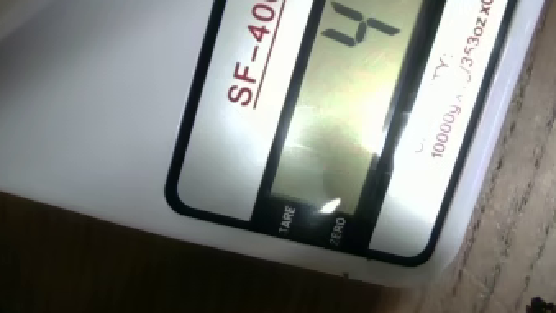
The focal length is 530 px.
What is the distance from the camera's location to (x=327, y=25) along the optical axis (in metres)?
0.099

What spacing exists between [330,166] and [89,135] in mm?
46

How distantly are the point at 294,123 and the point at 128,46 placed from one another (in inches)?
1.31

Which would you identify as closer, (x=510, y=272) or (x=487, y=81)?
(x=487, y=81)

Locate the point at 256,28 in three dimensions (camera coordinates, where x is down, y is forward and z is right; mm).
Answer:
(-23, 97, -4)

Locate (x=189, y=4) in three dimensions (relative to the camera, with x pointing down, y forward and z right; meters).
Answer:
(-0.027, 0.095, -0.016)

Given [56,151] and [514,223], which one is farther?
[514,223]

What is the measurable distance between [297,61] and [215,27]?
0.054 ft

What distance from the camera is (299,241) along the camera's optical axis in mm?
105

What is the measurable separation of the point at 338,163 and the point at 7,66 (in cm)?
6.3

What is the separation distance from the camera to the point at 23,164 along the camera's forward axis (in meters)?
0.098

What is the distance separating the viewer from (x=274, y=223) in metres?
0.104

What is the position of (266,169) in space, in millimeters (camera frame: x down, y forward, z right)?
(2, 102, -2)

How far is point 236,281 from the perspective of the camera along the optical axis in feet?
0.414

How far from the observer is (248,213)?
0.338ft

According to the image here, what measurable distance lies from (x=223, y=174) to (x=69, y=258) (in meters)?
0.049

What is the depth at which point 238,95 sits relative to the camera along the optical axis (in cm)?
9.9

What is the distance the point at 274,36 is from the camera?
3.86 inches

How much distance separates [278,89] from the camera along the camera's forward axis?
100mm

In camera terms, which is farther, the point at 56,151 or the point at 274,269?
the point at 274,269
